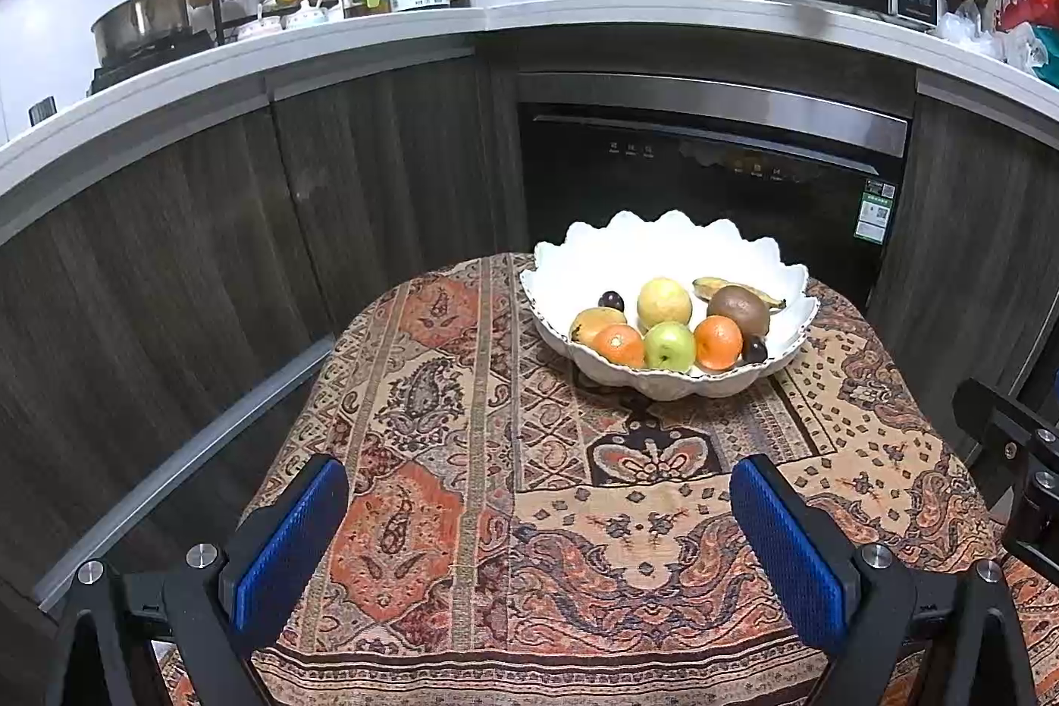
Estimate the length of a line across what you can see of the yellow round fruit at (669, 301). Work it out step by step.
Actual size ≈ 5.2 cm
Opposite edges: (636, 305), (691, 299)
Size in pixels = sqrt((691 - 636)^2 + (305 - 299)^2) = 55 px
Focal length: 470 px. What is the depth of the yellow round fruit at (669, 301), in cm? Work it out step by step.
Depth = focal length * actual size / size in pixels = 470 * 5.2 / 55 = 44.4 cm
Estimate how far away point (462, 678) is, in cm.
20.6
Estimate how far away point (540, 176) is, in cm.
75.5
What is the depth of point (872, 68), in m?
0.390
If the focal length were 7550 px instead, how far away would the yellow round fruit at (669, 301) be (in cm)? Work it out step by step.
Depth = focal length * actual size / size in pixels = 7550 * 5.2 / 55 = 713.8 cm
